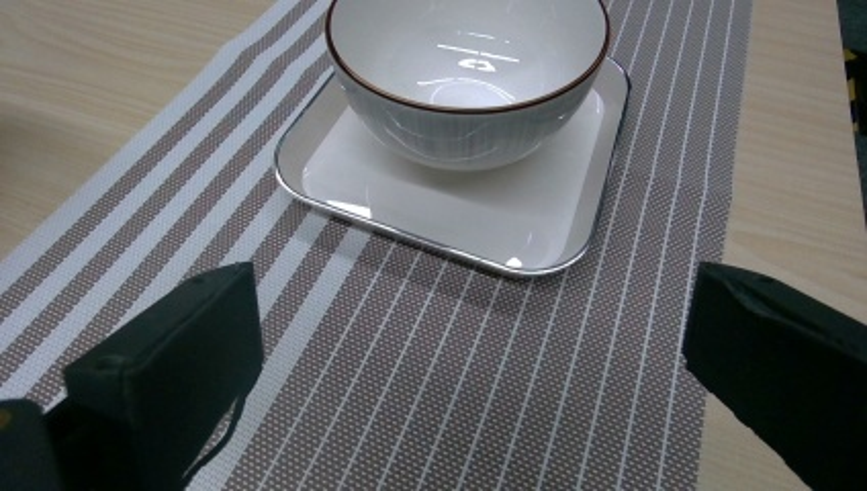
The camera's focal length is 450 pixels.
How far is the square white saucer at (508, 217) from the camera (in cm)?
21.5
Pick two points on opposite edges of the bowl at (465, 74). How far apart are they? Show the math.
True size ≈ 9.3 cm
Opposite edges: (342, 84), (589, 84)
Size in pixels = 589 − 342 = 247 px
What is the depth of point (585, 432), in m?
0.163
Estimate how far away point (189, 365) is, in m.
0.064
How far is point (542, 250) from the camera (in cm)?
20.1
